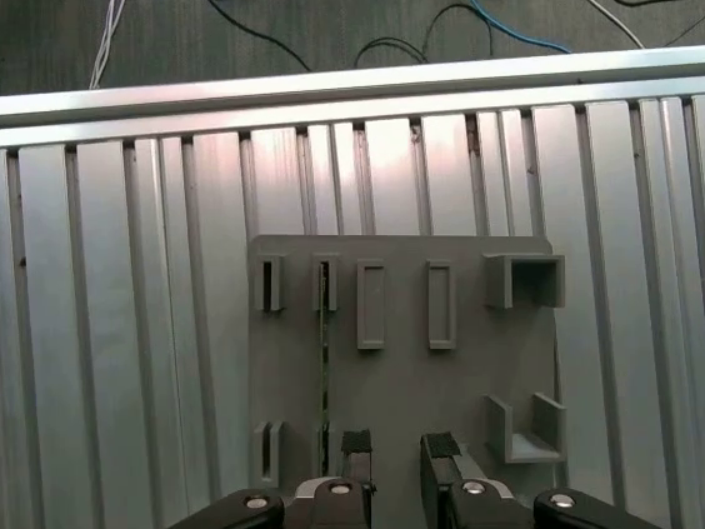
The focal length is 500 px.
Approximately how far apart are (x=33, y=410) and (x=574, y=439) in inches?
14.62

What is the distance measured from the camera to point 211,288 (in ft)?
1.119

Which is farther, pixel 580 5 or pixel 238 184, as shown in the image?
pixel 580 5

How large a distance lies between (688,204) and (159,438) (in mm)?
405

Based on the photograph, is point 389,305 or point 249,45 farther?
point 249,45

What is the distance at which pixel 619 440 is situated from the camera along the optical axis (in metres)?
0.340

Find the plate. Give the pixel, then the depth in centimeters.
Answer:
(399, 370), 33.2 centimeters

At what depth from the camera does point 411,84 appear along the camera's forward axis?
1.131ft

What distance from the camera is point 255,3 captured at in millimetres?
1191

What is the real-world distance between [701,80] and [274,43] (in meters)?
1.028

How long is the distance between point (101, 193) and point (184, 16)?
1.036 metres

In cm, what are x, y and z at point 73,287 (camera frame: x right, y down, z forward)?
(-19.0, 1.5, 34.0)

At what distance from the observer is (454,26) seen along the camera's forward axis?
46.88 inches

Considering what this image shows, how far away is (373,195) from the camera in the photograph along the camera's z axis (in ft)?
1.127

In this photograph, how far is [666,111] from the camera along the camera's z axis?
347 millimetres

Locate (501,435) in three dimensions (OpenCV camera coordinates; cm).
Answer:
(9.2, 10.5, 30.1)

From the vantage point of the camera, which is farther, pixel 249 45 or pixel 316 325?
pixel 249 45

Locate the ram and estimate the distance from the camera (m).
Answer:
(326, 357), 0.330 m

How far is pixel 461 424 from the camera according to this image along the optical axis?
0.332 m

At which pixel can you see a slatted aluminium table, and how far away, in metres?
[94,333], 0.339 metres
